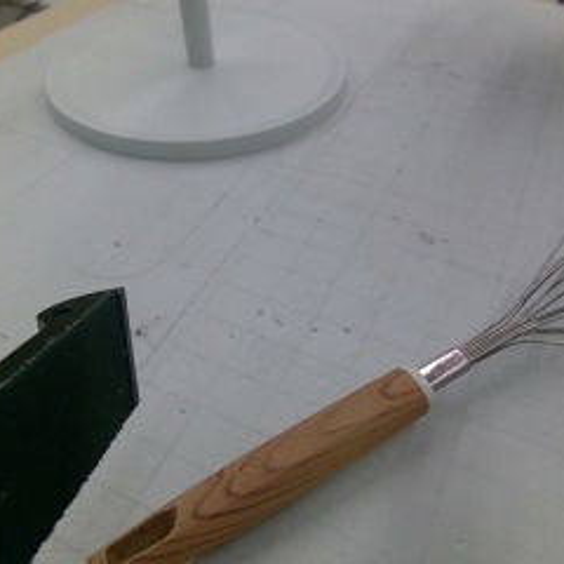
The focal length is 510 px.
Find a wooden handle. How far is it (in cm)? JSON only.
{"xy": [299, 452], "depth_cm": 16.9}
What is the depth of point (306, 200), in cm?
28.5
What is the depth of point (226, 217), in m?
0.273
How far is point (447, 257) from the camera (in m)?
0.260
